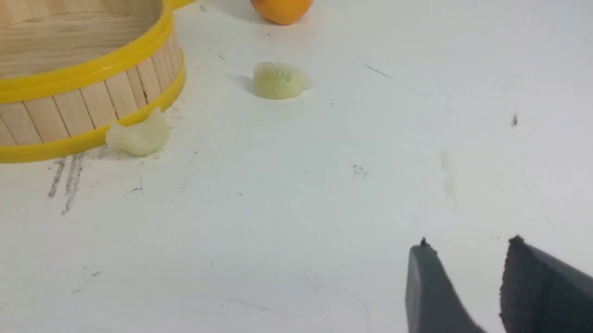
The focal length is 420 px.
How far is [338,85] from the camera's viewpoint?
40.4cm

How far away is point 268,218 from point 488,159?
17.3 centimetres

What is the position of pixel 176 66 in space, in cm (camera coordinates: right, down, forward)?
(-11.8, -9.9, 38.6)

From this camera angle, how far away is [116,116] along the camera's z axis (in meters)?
0.340

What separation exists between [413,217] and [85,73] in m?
0.254

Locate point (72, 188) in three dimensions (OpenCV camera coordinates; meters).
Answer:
(-0.169, 0.010, 0.307)

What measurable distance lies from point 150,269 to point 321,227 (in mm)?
109

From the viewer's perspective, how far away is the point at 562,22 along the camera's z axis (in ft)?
1.599

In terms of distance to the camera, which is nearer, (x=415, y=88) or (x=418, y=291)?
(x=418, y=291)

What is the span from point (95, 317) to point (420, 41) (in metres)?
0.403

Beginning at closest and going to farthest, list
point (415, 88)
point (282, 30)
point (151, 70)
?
point (151, 70) < point (415, 88) < point (282, 30)

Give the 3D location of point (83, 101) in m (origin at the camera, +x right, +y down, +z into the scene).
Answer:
(-0.165, -0.054, 0.315)

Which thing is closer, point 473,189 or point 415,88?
point 473,189

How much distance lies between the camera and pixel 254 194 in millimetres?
301

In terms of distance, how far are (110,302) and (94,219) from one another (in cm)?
7.0

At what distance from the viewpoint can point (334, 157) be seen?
32.8 cm

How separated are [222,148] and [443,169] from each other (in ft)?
0.565

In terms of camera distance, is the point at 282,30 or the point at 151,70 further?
the point at 282,30

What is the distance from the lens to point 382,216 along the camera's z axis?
0.929 ft

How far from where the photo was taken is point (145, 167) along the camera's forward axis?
32.4 centimetres

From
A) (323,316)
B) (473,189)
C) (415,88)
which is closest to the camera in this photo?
(323,316)

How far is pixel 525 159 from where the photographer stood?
1.049ft

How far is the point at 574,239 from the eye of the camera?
26.5cm
